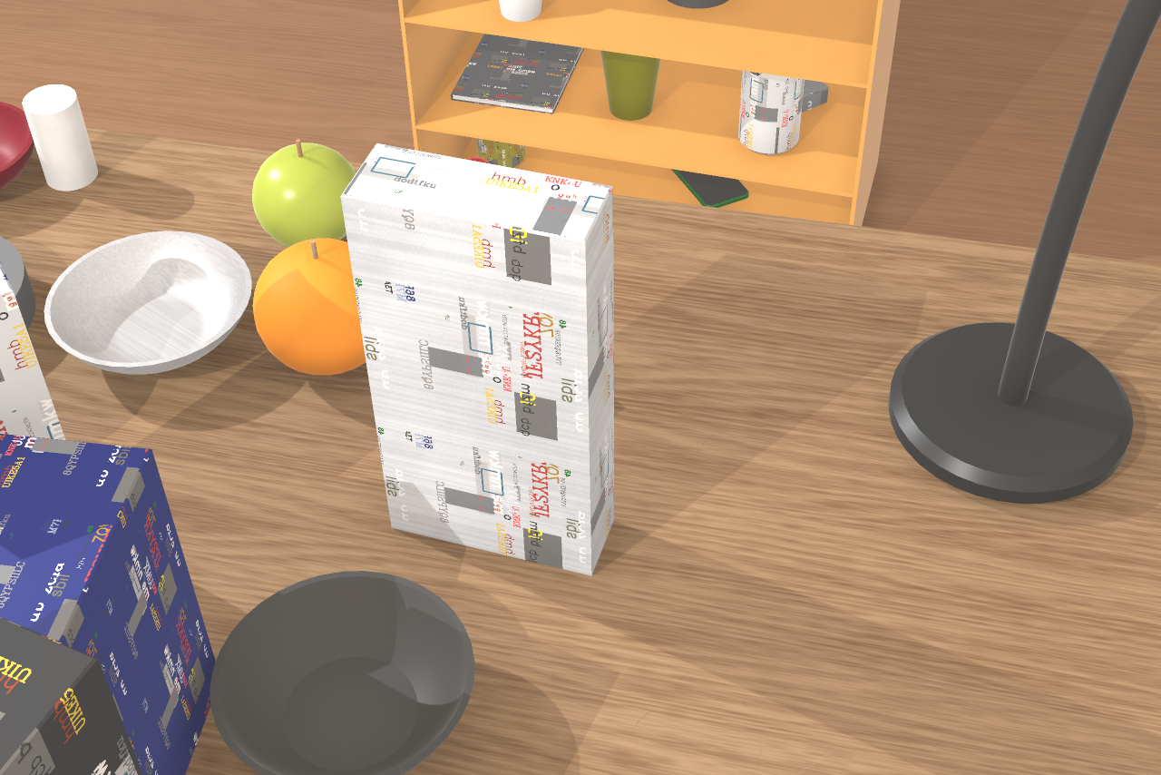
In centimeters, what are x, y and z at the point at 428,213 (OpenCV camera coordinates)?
(-5.7, -6.5, 60.1)

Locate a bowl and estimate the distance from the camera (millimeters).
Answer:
(343, 677), 683 millimeters

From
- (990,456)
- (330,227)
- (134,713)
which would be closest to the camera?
(134,713)

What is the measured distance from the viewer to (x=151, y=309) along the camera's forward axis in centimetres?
85.3

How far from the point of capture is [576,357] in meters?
0.630

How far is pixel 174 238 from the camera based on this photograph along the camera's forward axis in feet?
2.827

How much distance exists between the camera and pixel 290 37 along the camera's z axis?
104.78 inches

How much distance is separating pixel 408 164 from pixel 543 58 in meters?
1.699

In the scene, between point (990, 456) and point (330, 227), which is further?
point (330, 227)

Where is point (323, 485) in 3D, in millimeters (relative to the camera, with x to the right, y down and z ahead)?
(-123, 47, 767)

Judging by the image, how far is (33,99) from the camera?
0.907 meters

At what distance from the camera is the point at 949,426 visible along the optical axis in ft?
2.502

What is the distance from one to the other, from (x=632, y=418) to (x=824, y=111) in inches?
58.40

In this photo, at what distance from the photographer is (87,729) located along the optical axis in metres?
0.464

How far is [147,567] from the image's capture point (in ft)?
1.944

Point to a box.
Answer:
(488, 350)

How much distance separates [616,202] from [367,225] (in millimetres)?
322

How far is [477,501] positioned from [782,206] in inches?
65.53

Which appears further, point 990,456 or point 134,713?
point 990,456
